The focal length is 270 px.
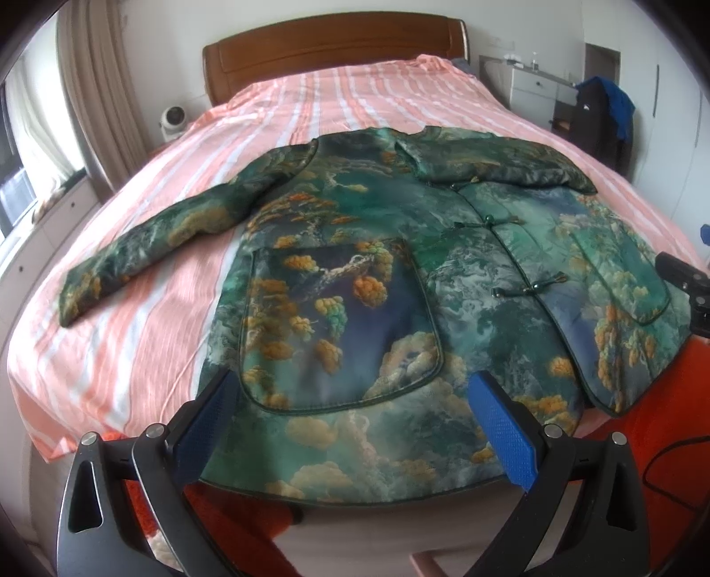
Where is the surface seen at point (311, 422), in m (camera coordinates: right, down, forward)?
(-0.021, 0.067, 0.132)

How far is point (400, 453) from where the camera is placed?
121 millimetres

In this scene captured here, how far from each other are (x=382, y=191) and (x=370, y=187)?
0.058 ft

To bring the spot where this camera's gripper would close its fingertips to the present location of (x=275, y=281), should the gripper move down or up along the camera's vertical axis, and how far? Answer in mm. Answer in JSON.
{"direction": "up", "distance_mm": 44}

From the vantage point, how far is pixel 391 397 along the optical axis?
0.136m

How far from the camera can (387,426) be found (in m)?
0.128

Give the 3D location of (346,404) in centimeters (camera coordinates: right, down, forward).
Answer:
(-0.3, 5.7, 13.6)

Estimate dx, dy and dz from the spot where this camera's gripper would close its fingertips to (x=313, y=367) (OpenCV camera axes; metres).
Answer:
(-0.021, 0.005, 0.018)

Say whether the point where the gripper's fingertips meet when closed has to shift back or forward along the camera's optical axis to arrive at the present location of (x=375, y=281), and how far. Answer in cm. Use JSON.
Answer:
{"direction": "forward", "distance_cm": 4.9}

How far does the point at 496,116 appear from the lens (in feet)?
2.059

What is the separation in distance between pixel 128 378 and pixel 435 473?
0.783 ft

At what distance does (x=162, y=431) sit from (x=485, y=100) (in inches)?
55.78

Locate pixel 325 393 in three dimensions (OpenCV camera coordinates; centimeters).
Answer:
(-1.4, 5.2, 14.0)

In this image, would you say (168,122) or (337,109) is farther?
(168,122)

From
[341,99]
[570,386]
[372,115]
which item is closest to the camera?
[570,386]

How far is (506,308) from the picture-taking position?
6.22 inches

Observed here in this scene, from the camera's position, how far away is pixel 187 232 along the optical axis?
9.69 inches

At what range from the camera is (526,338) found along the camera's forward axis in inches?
5.61

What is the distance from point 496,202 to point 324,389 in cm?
24.0

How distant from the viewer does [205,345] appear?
0.601 feet

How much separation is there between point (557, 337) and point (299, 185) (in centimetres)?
28.3

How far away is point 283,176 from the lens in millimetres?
292

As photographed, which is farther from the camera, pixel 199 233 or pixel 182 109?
pixel 182 109

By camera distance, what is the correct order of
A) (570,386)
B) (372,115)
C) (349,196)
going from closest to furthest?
(570,386) → (349,196) → (372,115)

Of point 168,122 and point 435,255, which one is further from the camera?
point 168,122

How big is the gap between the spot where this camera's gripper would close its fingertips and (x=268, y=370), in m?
0.051

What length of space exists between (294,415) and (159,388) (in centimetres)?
12.0
